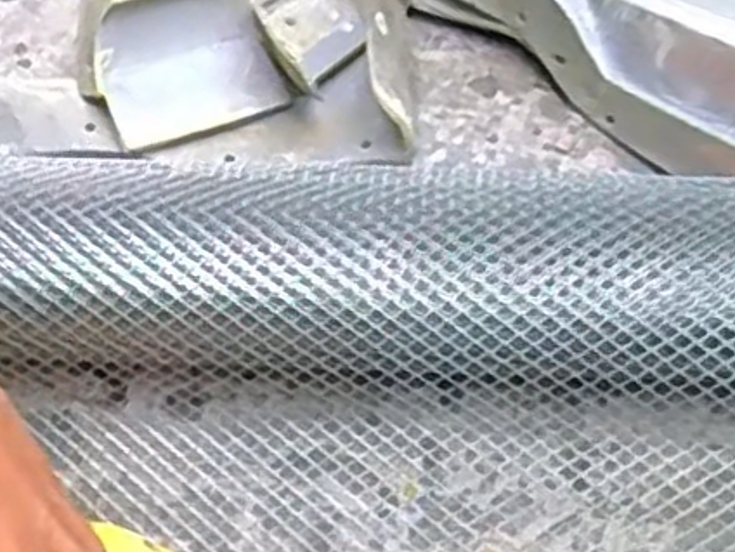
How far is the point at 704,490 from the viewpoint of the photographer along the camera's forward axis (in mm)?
493

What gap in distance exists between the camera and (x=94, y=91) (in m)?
0.63

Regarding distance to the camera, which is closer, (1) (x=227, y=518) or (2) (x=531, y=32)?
(1) (x=227, y=518)

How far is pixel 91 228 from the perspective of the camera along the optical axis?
495 millimetres

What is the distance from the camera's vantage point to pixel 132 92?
617 millimetres

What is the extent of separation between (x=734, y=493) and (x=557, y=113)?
0.828 feet

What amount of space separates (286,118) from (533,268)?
21.5 cm

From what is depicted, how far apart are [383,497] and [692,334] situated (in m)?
0.15

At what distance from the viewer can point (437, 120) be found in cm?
65.0

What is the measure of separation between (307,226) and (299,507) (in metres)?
0.13

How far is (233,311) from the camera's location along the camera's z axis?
489 mm

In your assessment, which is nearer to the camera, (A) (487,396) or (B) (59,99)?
(A) (487,396)

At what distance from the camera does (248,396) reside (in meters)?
0.51

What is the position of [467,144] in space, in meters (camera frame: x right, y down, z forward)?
(0.058, -0.076, 0.637)

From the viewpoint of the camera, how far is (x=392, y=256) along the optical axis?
0.48m

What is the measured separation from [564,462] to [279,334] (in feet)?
0.46

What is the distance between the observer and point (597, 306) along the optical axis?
0.48 meters

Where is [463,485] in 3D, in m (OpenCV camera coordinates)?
(0.044, 0.095, 0.504)

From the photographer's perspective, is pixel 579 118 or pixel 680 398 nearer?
pixel 680 398

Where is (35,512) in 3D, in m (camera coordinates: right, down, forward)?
(-0.097, 0.069, 0.321)

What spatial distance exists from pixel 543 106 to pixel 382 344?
0.23 m
